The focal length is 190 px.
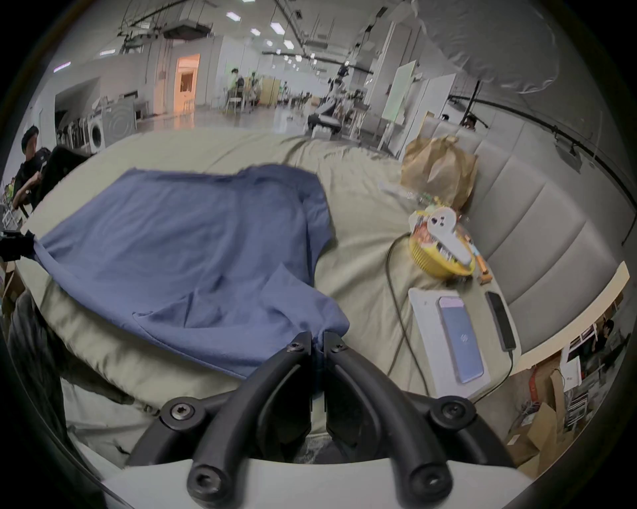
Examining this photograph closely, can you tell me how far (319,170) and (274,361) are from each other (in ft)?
1.927

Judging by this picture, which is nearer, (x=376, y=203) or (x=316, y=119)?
(x=376, y=203)

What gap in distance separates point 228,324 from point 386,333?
0.204 m

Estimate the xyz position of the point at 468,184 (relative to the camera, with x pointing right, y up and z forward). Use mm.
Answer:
(503, 238, 472)

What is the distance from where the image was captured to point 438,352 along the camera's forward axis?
0.742 ft

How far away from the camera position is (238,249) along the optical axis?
274 mm

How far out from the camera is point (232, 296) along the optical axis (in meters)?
0.220

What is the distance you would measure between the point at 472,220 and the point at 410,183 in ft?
0.849

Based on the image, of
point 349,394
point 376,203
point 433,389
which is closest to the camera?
point 349,394

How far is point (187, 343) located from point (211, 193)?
0.324 m

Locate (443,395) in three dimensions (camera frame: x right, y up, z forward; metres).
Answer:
(0.178, -0.200, 0.179)

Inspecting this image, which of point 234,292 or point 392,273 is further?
point 392,273

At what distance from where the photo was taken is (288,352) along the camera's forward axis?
0.267 feet

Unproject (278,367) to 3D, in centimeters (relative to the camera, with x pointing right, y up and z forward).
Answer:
(-1.7, -4.7, 6.8)

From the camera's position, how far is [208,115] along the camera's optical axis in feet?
11.829

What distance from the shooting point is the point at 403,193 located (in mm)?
569

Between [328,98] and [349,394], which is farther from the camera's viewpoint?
[328,98]

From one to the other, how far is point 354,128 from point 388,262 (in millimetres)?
4210

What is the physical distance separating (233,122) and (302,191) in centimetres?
439.2

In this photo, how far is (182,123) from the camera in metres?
3.044

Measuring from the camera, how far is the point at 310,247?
1.013 feet

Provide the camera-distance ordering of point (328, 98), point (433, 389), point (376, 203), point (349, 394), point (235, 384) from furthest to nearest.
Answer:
point (328, 98), point (376, 203), point (433, 389), point (235, 384), point (349, 394)

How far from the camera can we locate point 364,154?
0.868 metres
